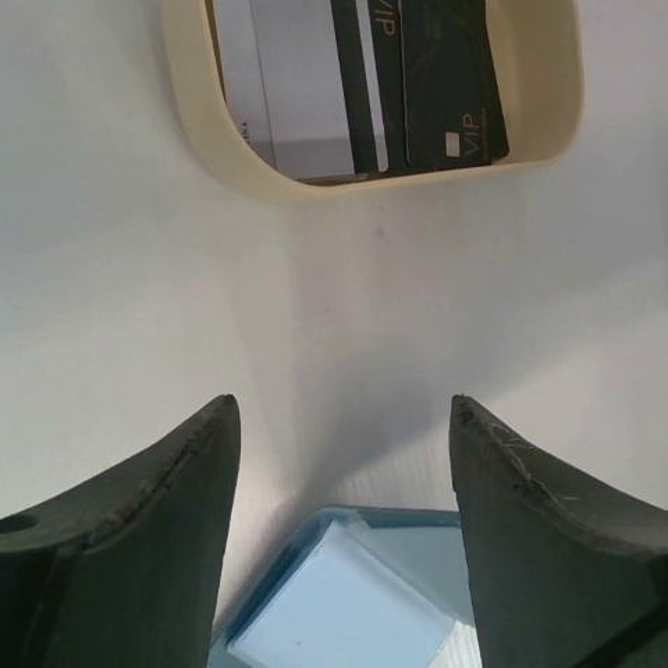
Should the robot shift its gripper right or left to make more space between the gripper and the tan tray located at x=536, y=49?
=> left
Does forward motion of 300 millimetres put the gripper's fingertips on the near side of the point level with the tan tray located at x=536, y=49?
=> No.
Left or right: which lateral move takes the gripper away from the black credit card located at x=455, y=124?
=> left
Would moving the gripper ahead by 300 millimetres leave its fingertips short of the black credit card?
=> No.
